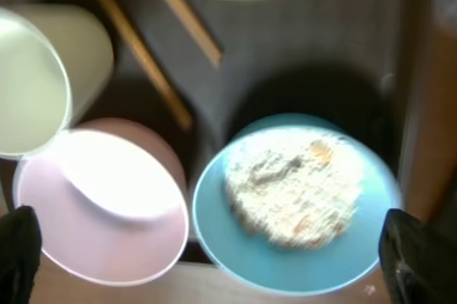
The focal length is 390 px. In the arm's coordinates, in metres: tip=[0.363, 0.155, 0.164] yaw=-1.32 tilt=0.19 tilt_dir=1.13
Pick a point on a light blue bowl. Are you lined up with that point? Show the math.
Light blue bowl: pixel (298, 273)
Spot straight below the gripper: (244, 75)
Gap right in the picture ≈ 0.042 m
Gap up in the picture ≈ -0.127 m
Picture right, in the arm's axes = (cos(yaw), sin(yaw)) = (cos(-1.32), sin(-1.32)) = (0.248, -0.969)
Picture up, in the arm's axes = (-sin(yaw), cos(yaw)) = (0.969, 0.248)
Move = gap right · picture right + gap up · picture up = 0.042 · (0.248, -0.969) + (-0.127) · (0.969, 0.248) = (-0.113, -0.072) m
New position = tip + move = (0.363, 0.155) + (-0.113, -0.072) = (0.250, 0.083) m
Length of the move = √((-0.113)² + (-0.072)²) = 0.134 m
Lined up (within 0.02 m)? 0.134 ≥ 0.02, so no
